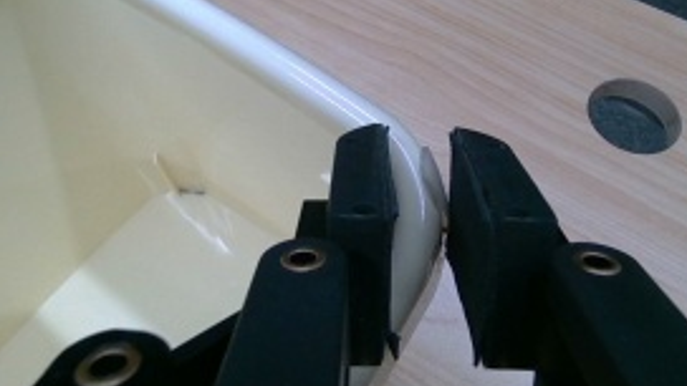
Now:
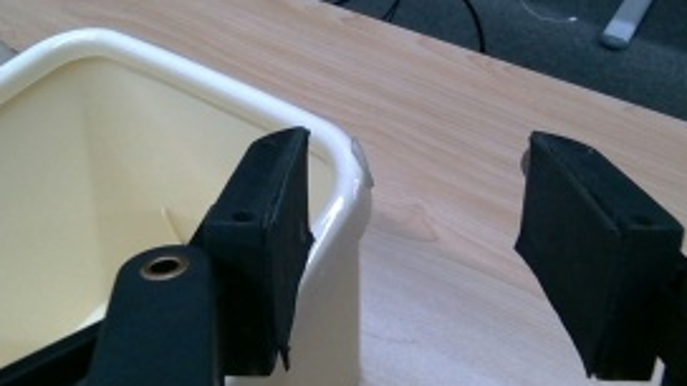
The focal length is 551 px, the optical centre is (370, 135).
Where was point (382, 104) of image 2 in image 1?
[422, 21]
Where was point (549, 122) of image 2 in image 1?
[619, 53]
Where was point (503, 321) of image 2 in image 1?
hidden
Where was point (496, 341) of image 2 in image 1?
hidden
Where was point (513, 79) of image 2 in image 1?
out of view
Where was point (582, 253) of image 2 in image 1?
on the gripper
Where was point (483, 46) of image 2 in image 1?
out of view
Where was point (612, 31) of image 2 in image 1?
out of view
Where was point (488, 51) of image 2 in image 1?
out of view
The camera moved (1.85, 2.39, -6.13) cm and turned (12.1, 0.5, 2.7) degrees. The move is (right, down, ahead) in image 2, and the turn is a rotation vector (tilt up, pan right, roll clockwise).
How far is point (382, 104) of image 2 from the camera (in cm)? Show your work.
Same point in image 1: (422, 21)
Lens distortion: small
Without the rotation = (422, 21) rotated by (-12.1, -0.5, -2.7) degrees = (413, 137)
Disparity in y = 137 − 104 = 33 px
Pixels from centre = 137 − 135 = 2 px
Depth = (focal length × move down − pixels from centre × move ahead) ÷ disparity = (551 × 2.39 − 2 × (-6.13)) ÷ 33 = (1316.89 − (-12.26)) ÷ 33 = 1329.15 ÷ 33 = 40.3 cm
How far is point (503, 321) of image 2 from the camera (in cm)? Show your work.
Same point in image 1: hidden, so can't triangulate
Depth ≈ 28.8 cm
